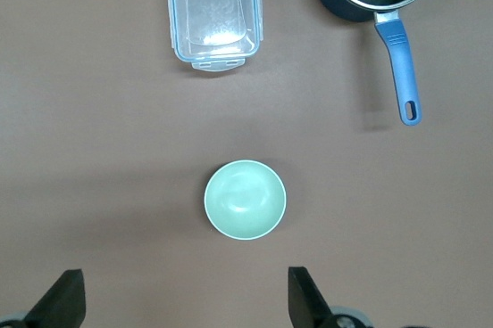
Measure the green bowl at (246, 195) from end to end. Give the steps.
Physical size ~ 13.6 cm
Edges: (204, 199), (285, 199)
Size in pixels = 285 - 204 = 81 px
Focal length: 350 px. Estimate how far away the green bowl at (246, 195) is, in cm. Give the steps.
Distance = focal length * physical size / size in pixels = 350 * 13.6 / 81 = 58.8 cm
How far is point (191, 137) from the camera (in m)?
0.61
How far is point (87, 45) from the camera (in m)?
0.60
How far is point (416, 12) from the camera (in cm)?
57.9
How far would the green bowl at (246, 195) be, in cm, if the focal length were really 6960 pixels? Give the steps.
Distance = focal length * physical size / size in pixels = 6960 * 13.6 / 81 = 1168.6 cm
